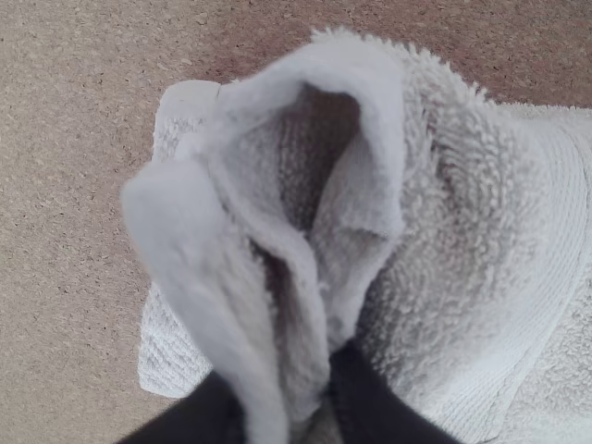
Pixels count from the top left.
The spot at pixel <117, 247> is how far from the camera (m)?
0.142
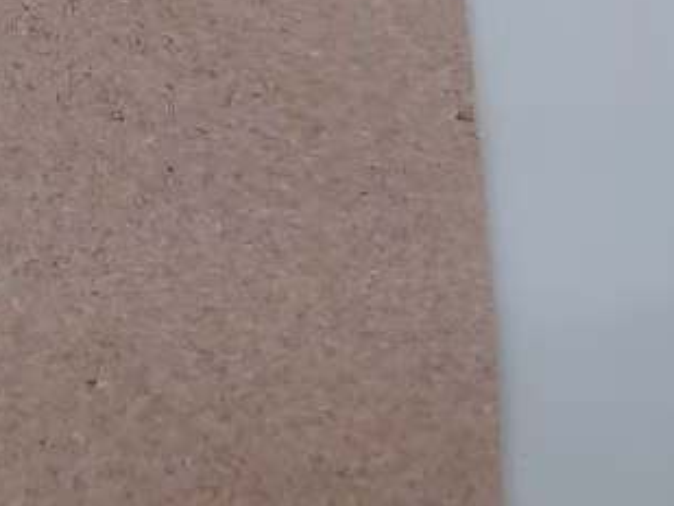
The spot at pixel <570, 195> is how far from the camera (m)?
0.263
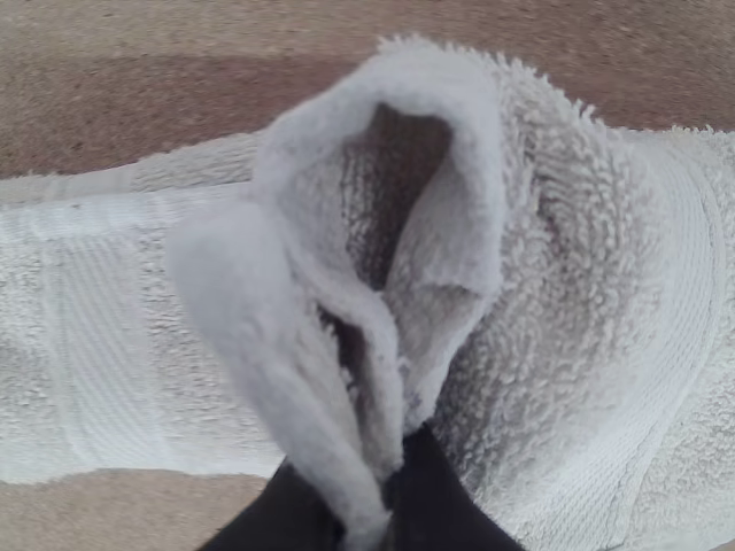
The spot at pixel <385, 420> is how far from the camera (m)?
0.084
